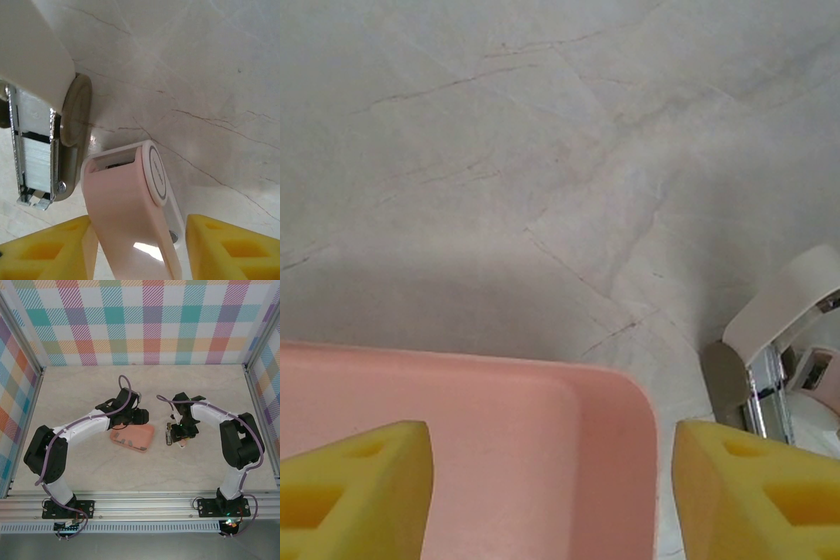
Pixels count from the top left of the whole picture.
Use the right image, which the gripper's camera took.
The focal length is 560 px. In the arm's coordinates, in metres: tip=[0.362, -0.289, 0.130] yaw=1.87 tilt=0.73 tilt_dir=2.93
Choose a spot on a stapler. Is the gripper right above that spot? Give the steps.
Stapler: at (782, 323)
Where the gripper would land: (426, 392)
Offset right in the picture ≈ 0.110 m
Offset up in the picture ≈ 0.021 m
Picture right, in the arm's axes = (cos(yaw), sin(yaw)) = (cos(1.87), sin(1.87)) = (-0.295, 0.956)
Picture up, in the arm's axes = (-sin(yaw), cos(yaw)) = (-0.956, -0.295)
Move = offset right * picture right + offset up * picture up = 0.110 * (-0.295, 0.956) + 0.021 * (-0.956, -0.295) = (-0.053, 0.099) m
Target = tip + move = (0.362, -0.289) + (-0.053, 0.099) = (0.309, -0.190) m
Distance to move = sqrt((-0.053)^2 + 0.099^2) = 0.112 m
Lined up (within 0.02 m)? 0.112 >= 0.02, so no
